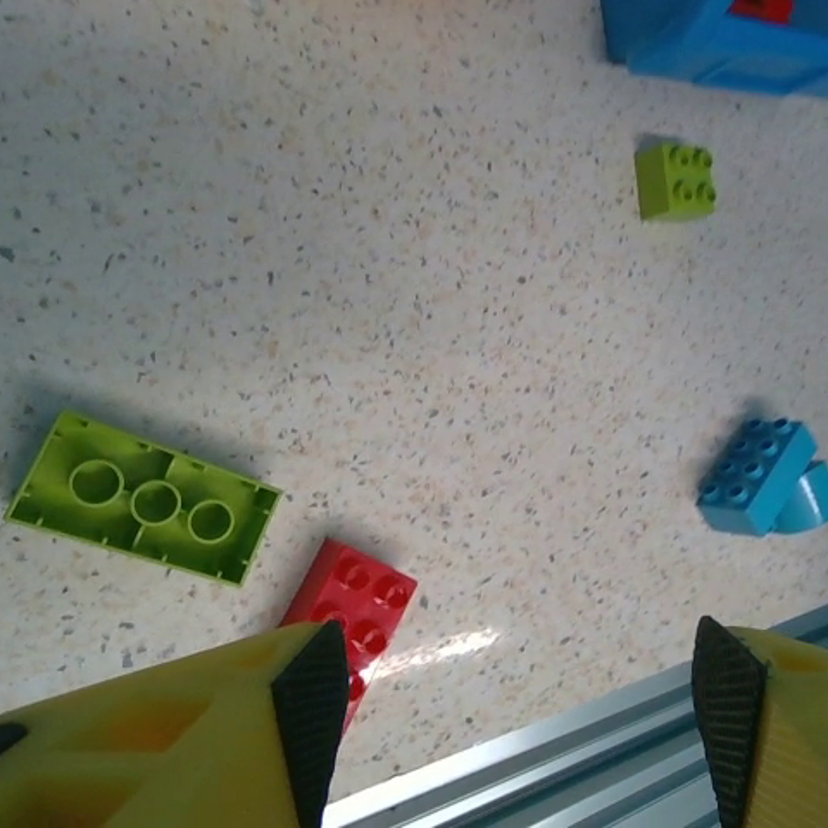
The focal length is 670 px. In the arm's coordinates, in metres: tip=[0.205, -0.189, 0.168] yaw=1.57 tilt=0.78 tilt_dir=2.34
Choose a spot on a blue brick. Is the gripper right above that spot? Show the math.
Blue brick: pixel (747, 487)
Where the gripper would land: (269, 541)
Error right in the picture ~ 0.223 m
Error up in the picture ~ 0.008 m
Picture right, in the arm's axes = (cos(yaw), sin(yaw)) = (cos(1.57), sin(1.57)) = (0.001, 1.000)
Picture up, in the arm's axes = (-sin(yaw), cos(yaw)) = (-1.000, 0.001)
Move = error right * picture right + error up * picture up = 0.223 * (0.001, 1.000) + 0.008 * (-1.000, 0.001) = (-0.008, 0.223) m
New position = tip + move = (0.205, -0.189) + (-0.008, 0.223) = (0.197, 0.034) m
Length of the move = sqrt((-0.008)**2 + 0.223**2) = 0.223 m
Lined up (within 0.02 m)? 0.223 >= 0.02, so no
